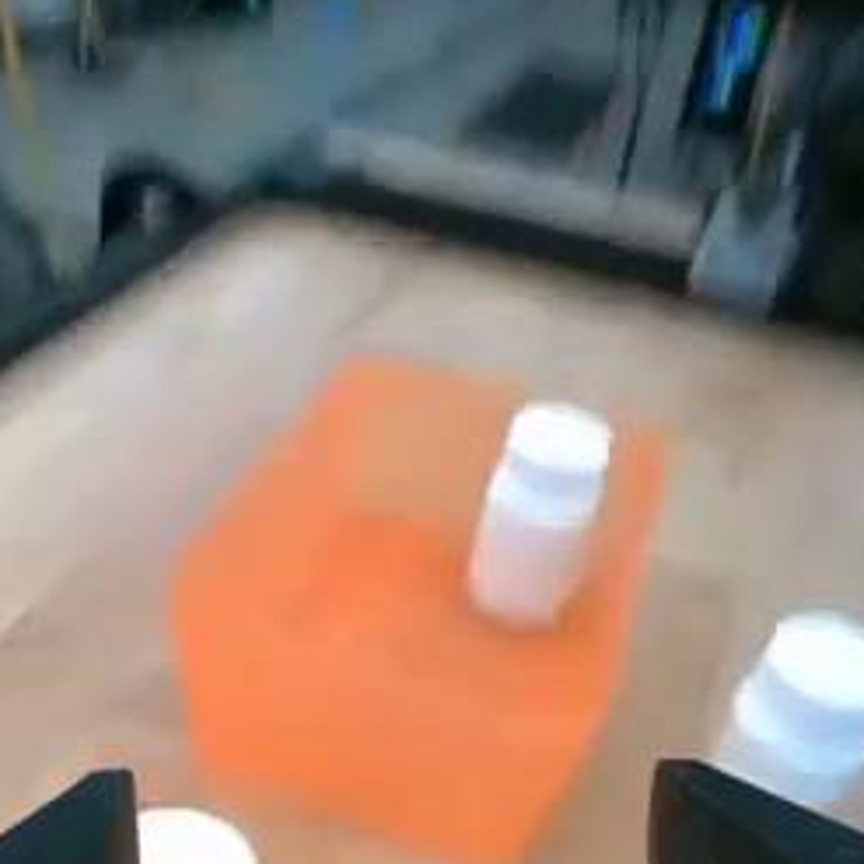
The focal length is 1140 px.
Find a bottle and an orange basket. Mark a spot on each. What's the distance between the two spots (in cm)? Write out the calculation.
Bottle: at (540, 501), depth ≈ 38.0 cm
Orange basket: at (393, 715), depth ≈ 30.7 cm
Difference in the image plane ≈ 8.5 cm
Depth difference = 38.0 - 30.7 = 7.3 cm
Straight-line distance = √(difference in the image plane² + depth difference²) = √(8.5² + 7.3²) = 11.2 cm
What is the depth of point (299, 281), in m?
0.666
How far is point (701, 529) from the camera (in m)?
0.491
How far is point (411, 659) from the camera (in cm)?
40.6
